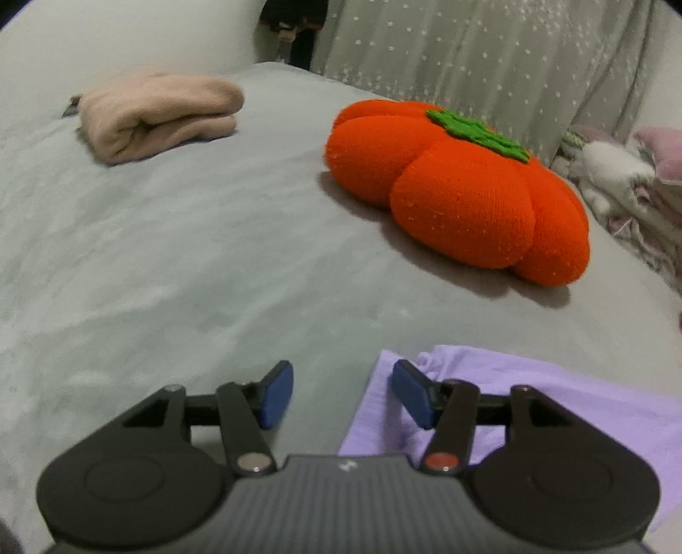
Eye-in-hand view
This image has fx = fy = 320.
Could you estimate how far the point at column 380, row 246 is from the camera in inches?
Answer: The camera is 11 inches from the point at column 380, row 246.
How far does the point at column 193, row 246 lie from the point of view of this shot in inches?
Answer: Depth: 9 inches.
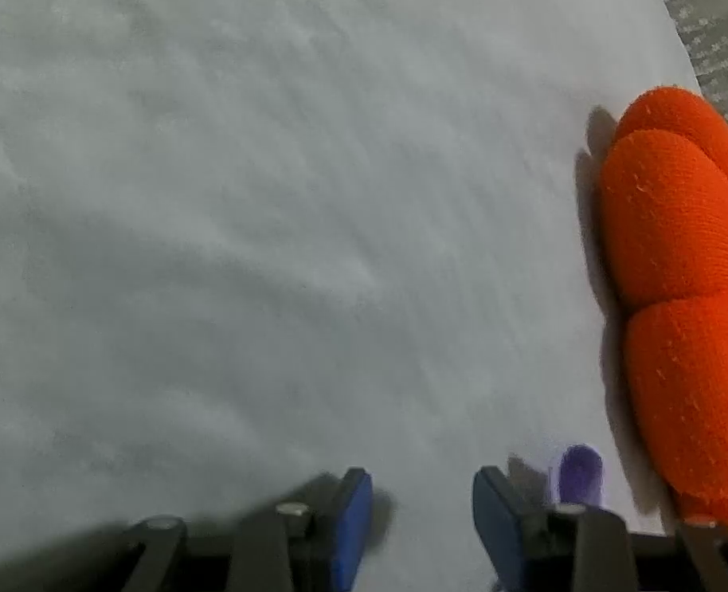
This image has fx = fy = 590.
Could you estimate how far the point at column 22, row 60 is from the camera in inches?
Answer: The camera is 4 inches from the point at column 22, row 60.
How far does the point at column 558, row 121 lie from the point of view of this shot in inches?
Answer: Depth: 13 inches.
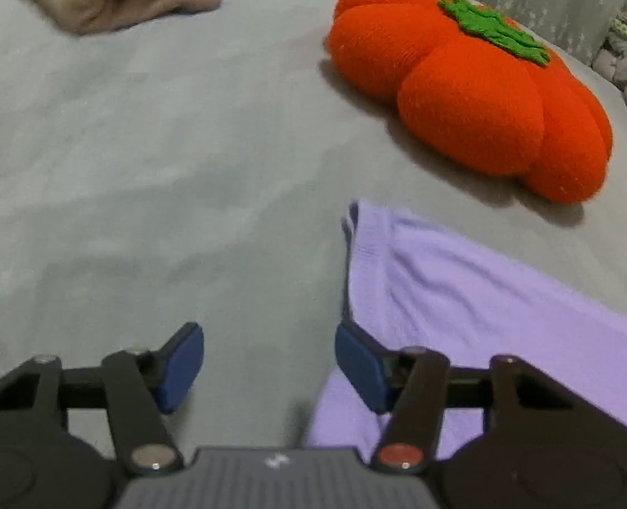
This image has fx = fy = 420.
Could you estimate how far the point at column 480, row 267 is from the camera in inches?
Answer: The camera is 11 inches from the point at column 480, row 267.
How far does the point at column 475, row 376 lie from the point of view of this shot in inches?
Answer: Depth: 4 inches.
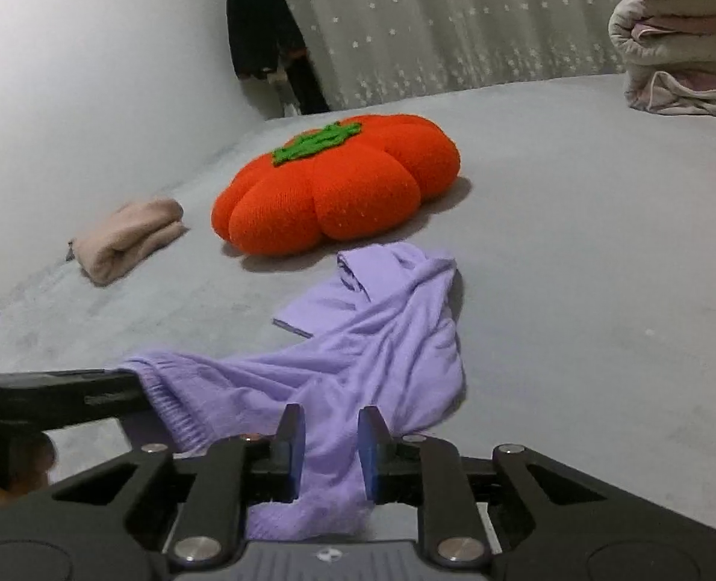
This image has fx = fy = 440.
Could you estimate how far the point at column 312, row 162 is from the camera in inches?
Answer: The camera is 23 inches from the point at column 312, row 162.
How far does the point at column 226, row 41 lie from the point of view of this shot in inches?
Answer: Depth: 93 inches.
